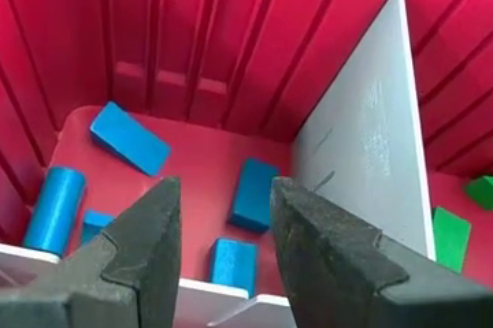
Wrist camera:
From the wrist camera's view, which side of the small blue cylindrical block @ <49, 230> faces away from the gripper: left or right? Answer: left
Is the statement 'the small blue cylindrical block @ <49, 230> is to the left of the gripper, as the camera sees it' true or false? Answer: true
